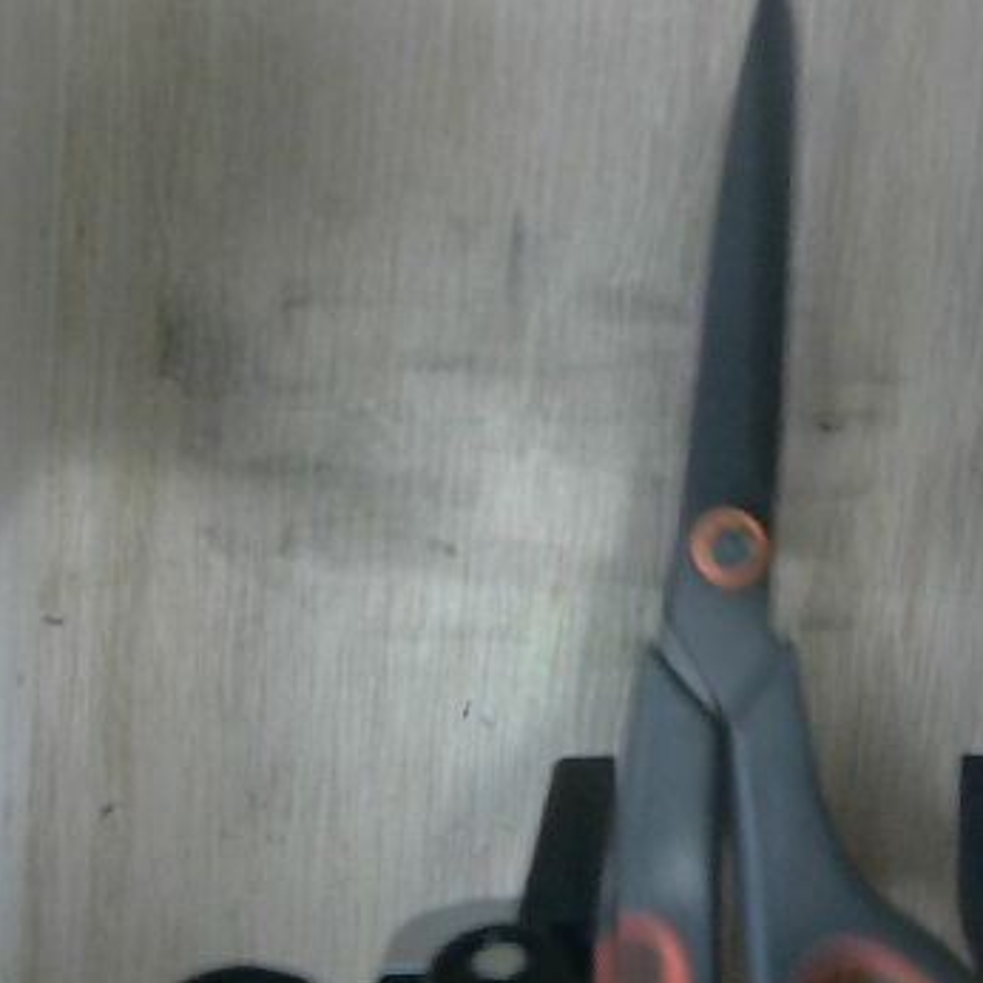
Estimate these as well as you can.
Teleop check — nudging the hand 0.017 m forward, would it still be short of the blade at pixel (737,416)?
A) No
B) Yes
B)

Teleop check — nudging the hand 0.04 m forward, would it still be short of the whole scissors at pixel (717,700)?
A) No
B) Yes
A)

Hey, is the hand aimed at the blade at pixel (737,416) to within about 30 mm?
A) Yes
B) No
B)

